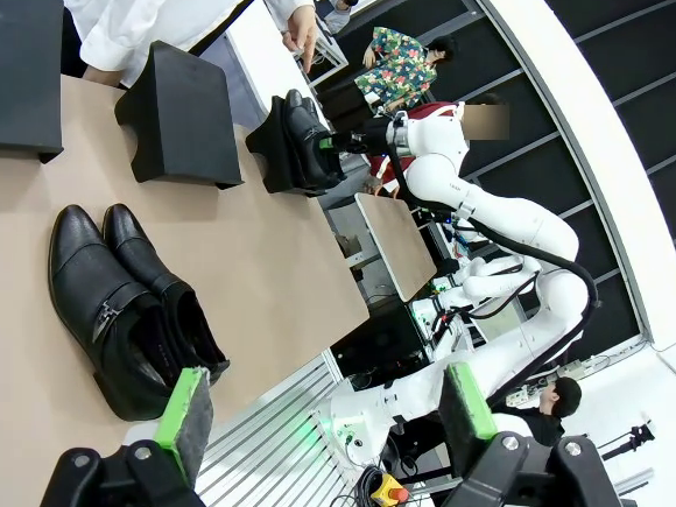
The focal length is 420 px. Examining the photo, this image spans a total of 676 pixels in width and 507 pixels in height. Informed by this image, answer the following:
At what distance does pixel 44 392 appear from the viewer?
13.71 inches

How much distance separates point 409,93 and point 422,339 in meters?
1.923

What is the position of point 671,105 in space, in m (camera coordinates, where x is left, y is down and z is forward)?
(-3.807, -1.694, 3.517)

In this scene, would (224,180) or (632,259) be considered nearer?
(224,180)

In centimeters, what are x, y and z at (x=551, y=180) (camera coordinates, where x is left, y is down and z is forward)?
(-244.3, -84.2, 436.5)

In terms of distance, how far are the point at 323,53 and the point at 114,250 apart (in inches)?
150.83

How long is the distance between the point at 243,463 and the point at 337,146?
2.434 feet

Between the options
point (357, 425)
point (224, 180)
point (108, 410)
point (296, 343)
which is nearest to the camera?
point (108, 410)

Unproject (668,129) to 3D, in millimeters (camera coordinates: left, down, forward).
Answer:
(-3757, -1413, 3605)

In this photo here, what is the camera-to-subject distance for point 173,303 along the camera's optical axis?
45.4cm

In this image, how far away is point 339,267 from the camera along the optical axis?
46.92 inches

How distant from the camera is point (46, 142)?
40.4 cm

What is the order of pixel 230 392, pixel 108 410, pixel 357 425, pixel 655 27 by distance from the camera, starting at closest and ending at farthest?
pixel 108 410, pixel 230 392, pixel 357 425, pixel 655 27

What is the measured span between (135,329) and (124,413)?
0.098m

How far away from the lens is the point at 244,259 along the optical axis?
0.795m

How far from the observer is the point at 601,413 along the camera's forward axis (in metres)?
3.356

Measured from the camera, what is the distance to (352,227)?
7.965 feet

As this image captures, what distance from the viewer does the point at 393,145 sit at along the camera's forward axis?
3.131 feet

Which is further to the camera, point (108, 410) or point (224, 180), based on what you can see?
point (224, 180)

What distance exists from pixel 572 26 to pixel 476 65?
127.9cm

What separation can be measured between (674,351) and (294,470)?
4.885 metres

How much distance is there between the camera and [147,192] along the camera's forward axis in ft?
2.065
